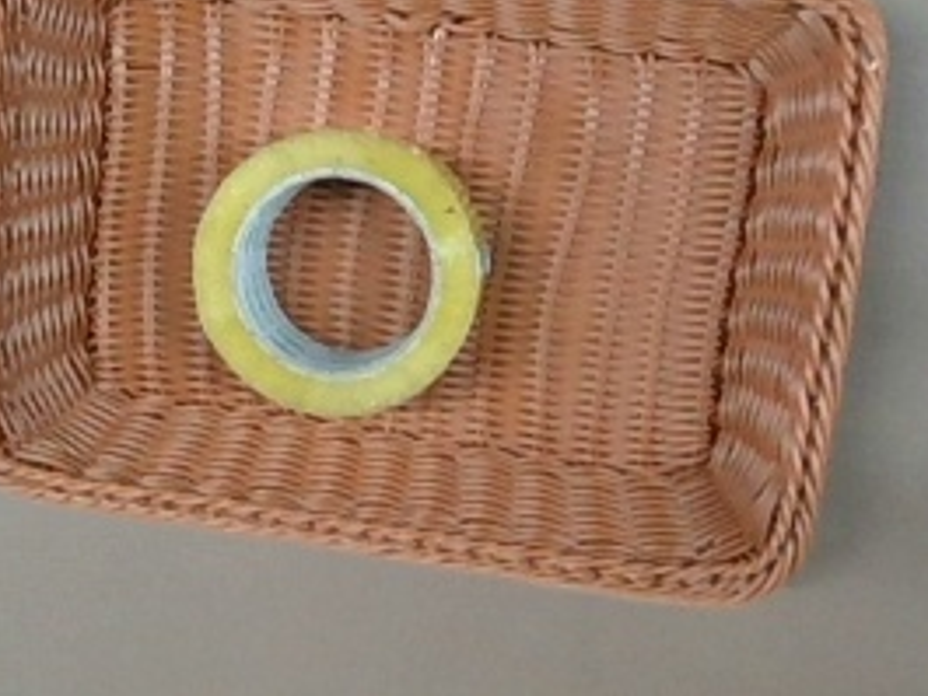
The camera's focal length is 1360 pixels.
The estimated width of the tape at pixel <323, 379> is 117 millimeters.
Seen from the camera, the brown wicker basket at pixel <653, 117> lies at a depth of 564 millimeters.
